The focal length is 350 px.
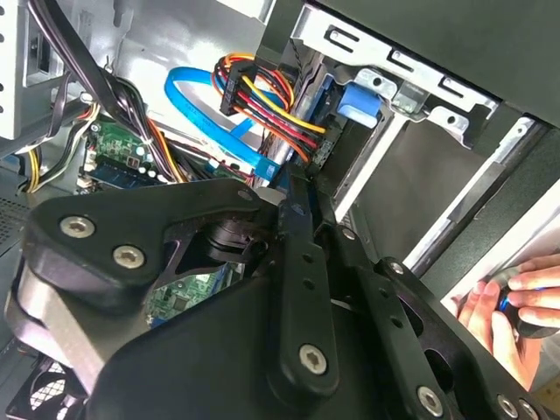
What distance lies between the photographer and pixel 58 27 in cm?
16.0

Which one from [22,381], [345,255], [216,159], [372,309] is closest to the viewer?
[372,309]

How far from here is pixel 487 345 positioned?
1.189 ft

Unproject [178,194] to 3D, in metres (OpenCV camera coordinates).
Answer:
(-0.027, -0.004, 0.094)

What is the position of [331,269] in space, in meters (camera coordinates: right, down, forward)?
(0.018, 0.020, 0.116)

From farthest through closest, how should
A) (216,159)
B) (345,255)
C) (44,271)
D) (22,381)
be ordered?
(22,381), (216,159), (345,255), (44,271)

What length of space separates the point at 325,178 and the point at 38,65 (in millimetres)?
267

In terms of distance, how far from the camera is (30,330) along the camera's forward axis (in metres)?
0.073

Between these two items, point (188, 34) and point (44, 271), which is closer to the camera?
point (44, 271)

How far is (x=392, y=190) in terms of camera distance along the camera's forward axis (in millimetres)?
263

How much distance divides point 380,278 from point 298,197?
4.2cm

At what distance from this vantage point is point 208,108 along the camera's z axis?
0.309 meters

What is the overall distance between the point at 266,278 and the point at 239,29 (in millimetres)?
246

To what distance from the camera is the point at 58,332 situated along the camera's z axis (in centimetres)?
6.6

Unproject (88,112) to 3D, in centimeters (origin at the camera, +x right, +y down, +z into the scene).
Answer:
(-15.2, -7.7, 27.6)

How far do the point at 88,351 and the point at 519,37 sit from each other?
0.151 m

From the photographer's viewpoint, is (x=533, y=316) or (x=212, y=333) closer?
(x=212, y=333)

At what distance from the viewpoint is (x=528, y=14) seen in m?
0.111

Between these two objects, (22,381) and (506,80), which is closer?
(506,80)

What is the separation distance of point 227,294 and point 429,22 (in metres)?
0.108

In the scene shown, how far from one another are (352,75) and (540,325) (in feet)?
1.144

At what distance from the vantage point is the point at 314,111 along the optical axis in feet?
0.518

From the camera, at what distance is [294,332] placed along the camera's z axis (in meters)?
0.066
